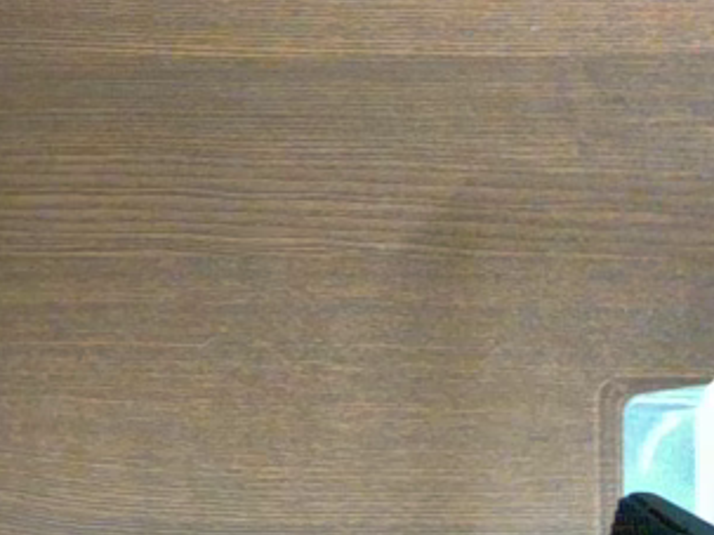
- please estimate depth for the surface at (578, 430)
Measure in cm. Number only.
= 37.9
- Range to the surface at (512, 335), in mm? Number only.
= 385
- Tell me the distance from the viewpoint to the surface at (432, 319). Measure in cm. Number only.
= 38.3
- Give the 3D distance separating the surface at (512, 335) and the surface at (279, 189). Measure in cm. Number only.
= 13.5
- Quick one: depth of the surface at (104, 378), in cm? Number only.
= 36.7
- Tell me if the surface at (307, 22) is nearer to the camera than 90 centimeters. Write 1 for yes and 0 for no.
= 1
